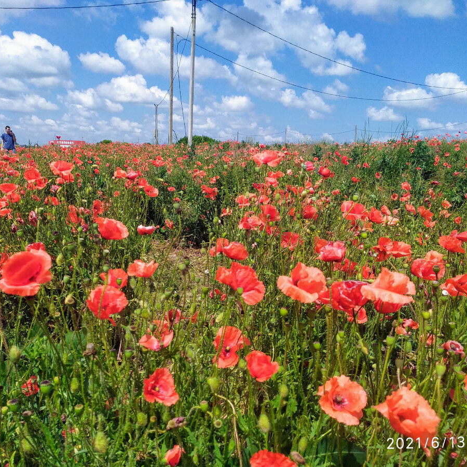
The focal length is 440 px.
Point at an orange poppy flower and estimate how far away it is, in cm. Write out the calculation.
Position in the image: (411, 416)
Endpoints: (388, 395), (433, 436)
Apparent size = √((433 - 388)² + (436 - 395)²) = 61 px
Physical size ≈ 6.0 cm
Depth = focal length × physical size / apparent size = 440 × 6.0 / 61 = 43.3 cm
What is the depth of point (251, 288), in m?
0.64
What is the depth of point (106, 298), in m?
0.57
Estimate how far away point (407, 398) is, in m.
0.45
